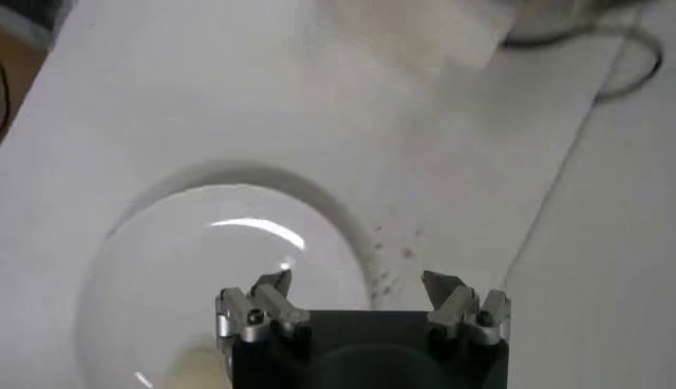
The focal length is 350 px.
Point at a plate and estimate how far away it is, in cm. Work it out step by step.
Position in the image: (222, 234)
Edge pixels: (76, 323), (334, 227)
Size in the image = √((334 − 76)² + (323 − 227)²) = 275 px
Physical size ≈ 29.1 cm
Depth = focal length × physical size / size in the image = 350 × 29.1 / 275 = 37.0 cm
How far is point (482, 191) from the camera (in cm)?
45.6
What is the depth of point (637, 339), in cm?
53.1
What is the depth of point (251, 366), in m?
0.123
